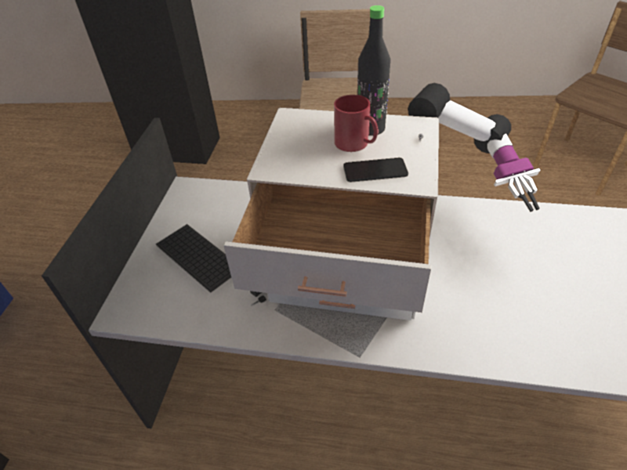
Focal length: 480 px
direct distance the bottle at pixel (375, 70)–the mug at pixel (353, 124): 0.13m
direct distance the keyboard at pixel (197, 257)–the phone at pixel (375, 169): 0.73m
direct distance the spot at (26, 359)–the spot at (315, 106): 1.86m
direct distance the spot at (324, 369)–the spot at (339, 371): 0.07m
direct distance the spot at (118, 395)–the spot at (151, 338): 0.78m
